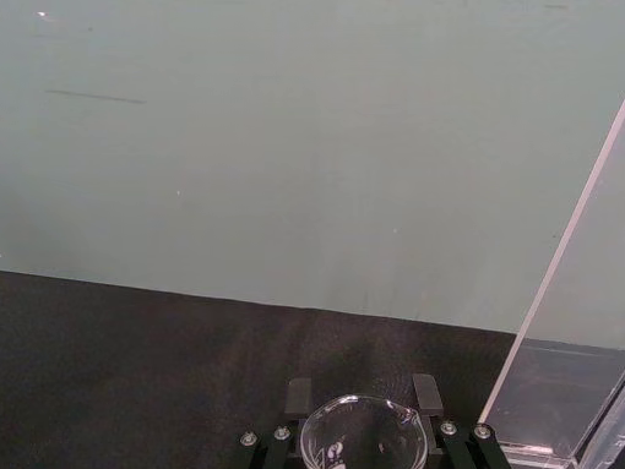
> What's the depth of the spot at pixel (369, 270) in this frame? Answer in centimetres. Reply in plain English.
The camera is 71.8 centimeters from the spot at pixel (369, 270).
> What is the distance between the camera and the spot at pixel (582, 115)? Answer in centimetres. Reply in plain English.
The depth is 54.0 centimeters.
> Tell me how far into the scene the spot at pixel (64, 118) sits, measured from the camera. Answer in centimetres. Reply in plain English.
Around 61.4 centimeters.
